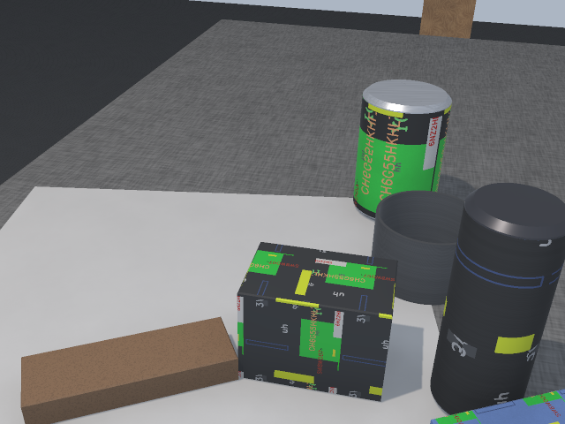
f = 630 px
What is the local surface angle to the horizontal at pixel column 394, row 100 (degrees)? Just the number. 2
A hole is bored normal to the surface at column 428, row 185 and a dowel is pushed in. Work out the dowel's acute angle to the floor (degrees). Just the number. 0
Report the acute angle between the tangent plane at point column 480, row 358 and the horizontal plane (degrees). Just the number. 90
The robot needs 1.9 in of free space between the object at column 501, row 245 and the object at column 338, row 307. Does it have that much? No
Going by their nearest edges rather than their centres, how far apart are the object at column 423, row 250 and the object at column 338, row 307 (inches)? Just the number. 1.9
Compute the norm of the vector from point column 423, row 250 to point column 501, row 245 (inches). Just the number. 5.4
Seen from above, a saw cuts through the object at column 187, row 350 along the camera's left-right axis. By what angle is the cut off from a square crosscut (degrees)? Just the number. 70
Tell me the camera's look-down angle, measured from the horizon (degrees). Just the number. 30
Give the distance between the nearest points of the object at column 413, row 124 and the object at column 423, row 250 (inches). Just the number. 1.1
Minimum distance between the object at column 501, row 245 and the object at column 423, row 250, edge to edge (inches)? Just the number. 2.4
